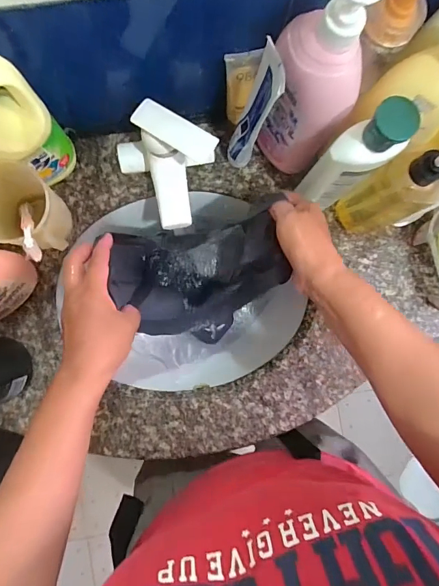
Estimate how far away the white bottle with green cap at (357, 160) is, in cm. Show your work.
Edges: (301, 197), (418, 105)
True size across the line of sight ≈ 16.8 cm
Apparent size = √((418 - 301)² + (197 - 105)²) = 149 px
Focal length ≈ 380 px
Distance = focal length · true size / apparent size = 380 · 16.8 / 149 = 42.8 cm
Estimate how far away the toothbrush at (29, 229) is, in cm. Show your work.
Edges: (21, 204), (36, 263)
True size across the line of sight ≈ 6.7 cm
Apparent size = √((36 - 21)² + (263 - 204)²) = 61 px
Distance = focal length · true size / apparent size = 380 · 6.7 / 61 = 41.7 cm
